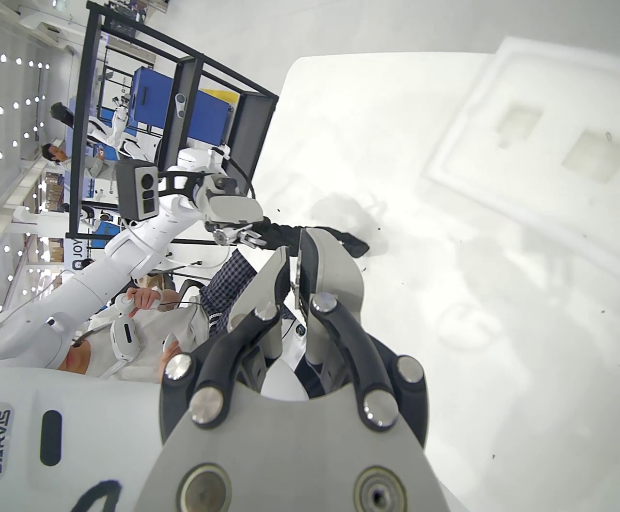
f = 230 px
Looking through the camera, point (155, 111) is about 171.7 centimeters away.
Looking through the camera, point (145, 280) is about 178.7 centimeters away.
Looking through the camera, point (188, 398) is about 6.2 centimeters away.
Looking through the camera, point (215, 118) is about 188.6 centimeters away.
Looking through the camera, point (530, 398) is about 26.8 centimeters away.
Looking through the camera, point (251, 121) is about 114.7 centimeters away.
